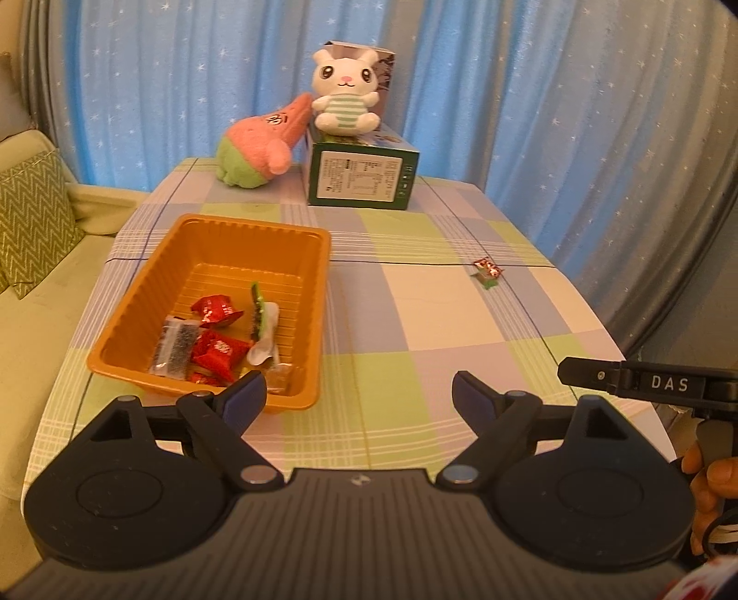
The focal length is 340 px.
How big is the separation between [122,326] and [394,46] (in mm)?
810

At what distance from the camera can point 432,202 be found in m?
0.74

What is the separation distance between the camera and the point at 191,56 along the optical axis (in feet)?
2.45

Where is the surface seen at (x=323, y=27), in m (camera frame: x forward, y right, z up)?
(0.706, -0.096, 0.693)

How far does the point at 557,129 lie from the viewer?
802mm

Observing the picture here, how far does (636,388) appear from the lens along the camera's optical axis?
5.37 inches

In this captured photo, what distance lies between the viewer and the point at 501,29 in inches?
24.33

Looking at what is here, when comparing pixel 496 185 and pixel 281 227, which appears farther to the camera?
pixel 496 185

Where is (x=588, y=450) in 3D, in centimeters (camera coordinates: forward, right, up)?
(5.8, 5.1, -3.5)

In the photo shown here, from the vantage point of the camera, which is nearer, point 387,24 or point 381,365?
point 381,365

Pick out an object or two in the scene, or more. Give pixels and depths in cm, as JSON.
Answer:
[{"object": "orange tray", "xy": [295, 285], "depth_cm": 45.7}]

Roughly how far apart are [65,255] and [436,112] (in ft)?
4.24

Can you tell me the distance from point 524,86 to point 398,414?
911mm

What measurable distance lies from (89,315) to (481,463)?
463 mm

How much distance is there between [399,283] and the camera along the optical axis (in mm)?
501

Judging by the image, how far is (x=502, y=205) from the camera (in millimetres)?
1033

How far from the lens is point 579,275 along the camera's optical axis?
1.14m

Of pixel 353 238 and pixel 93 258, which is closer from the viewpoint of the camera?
pixel 353 238
